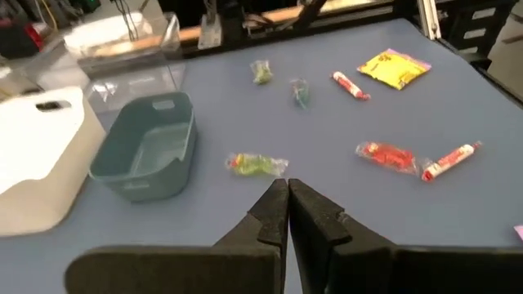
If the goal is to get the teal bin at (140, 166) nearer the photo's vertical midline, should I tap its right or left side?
Left

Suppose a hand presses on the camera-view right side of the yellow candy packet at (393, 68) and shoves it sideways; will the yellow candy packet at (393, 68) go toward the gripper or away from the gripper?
Toward the gripper

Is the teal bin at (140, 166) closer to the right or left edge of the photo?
Left

